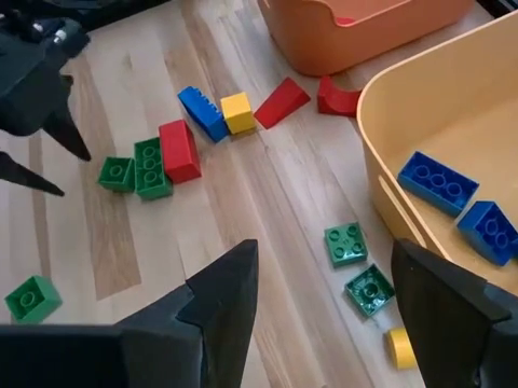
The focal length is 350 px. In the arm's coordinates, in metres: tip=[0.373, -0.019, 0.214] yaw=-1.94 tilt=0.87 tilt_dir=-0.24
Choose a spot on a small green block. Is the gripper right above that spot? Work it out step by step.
Small green block: at (33, 300)
Spot straight below the gripper: (340, 338)
Gap right in the picture ≈ -0.282 m
Gap up in the picture ≈ 0.033 m
Picture right, in the arm's axes = (cos(yaw), sin(yaw)) = (cos(-1.94), sin(-1.94)) = (-0.361, -0.933)
Picture up, in the arm's axes = (-sin(yaw), cos(yaw)) = (0.933, -0.361)
Move = gap right × picture right + gap up × picture up = -0.282 × (-0.361, -0.933) + 0.033 × (0.933, -0.361) = (0.133, 0.251) m
Target = tip + move = (0.373, -0.019) + (0.133, 0.251) = (0.506, 0.232) m
Distance to move = √(0.133² + 0.251²) = 0.284 m
Lined up (within 0.02 m)? 0.284 ≥ 0.02, so no
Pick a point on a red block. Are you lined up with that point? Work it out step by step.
Red block: at (178, 146)
Spot straight below the gripper: (340, 338)
Gap right in the picture ≈ -0.157 m
Gap up in the picture ≈ 0.186 m
Picture right, in the arm's axes = (cos(yaw), sin(yaw)) = (cos(-1.94), sin(-1.94)) = (-0.361, -0.933)
Picture up, in the arm's axes = (-sin(yaw), cos(yaw)) = (0.933, -0.361)
Move = gap right × picture right + gap up × picture up = -0.157 × (-0.361, -0.933) + 0.186 × (0.933, -0.361) = (0.230, 0.079) m
Target = tip + move = (0.373, -0.019) + (0.230, 0.079) = (0.603, 0.060) m
Distance to move = √(0.230² + 0.079²) = 0.243 m
Lined up (within 0.02 m)? 0.243 ≥ 0.02, so no
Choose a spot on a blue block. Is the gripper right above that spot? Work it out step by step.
Blue block: at (439, 184)
Spot straight below the gripper: (340, 338)
Gap right in the picture ≈ 0.101 m
Gap up in the picture ≈ 0.130 m
Picture right, in the arm's axes = (cos(yaw), sin(yaw)) = (cos(-1.94), sin(-1.94)) = (-0.361, -0.933)
Picture up, in the arm's axes = (-sin(yaw), cos(yaw)) = (0.933, -0.361)
Move = gap right × picture right + gap up × picture up = 0.101 × (-0.361, -0.933) + 0.130 × (0.933, -0.361) = (0.085, -0.141) m
Target = tip + move = (0.373, -0.019) + (0.085, -0.141) = (0.458, -0.160) m
Distance to move = √(0.085² + (-0.141)²) = 0.165 m
Lined up (within 0.02 m)? 0.165 ≥ 0.02, so no
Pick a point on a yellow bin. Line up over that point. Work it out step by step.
Yellow bin: at (506, 101)
Spot straight below the gripper: (340, 338)
Gap right in the picture ≈ 0.187 m
Gap up in the picture ≈ 0.224 m
Picture right, in the arm's axes = (cos(yaw), sin(yaw)) = (cos(-1.94), sin(-1.94)) = (-0.361, -0.933)
Picture up, in the arm's axes = (-sin(yaw), cos(yaw)) = (0.933, -0.361)
Move = gap right × picture right + gap up × picture up = 0.187 × (-0.361, -0.933) + 0.224 × (0.933, -0.361) = (0.141, -0.255) m
Target = tip + move = (0.373, -0.019) + (0.141, -0.255) = (0.514, -0.274) m
Distance to move = √(0.141² + (-0.255)²) = 0.291 m
Lined up to begin with (within 0.02 m)? 0.291 ≥ 0.02, so no
